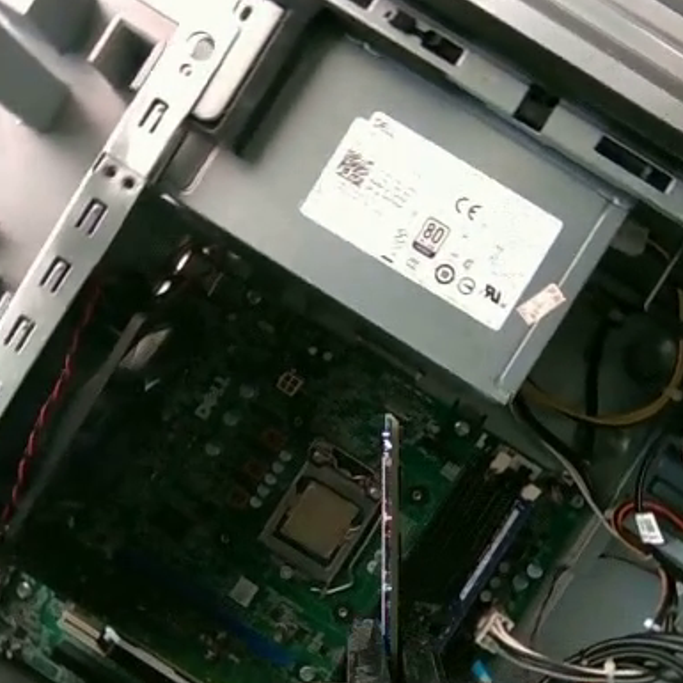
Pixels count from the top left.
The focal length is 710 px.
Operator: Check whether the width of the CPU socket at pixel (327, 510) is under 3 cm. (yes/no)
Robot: No.
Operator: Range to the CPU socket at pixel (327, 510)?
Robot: 37.4 cm.
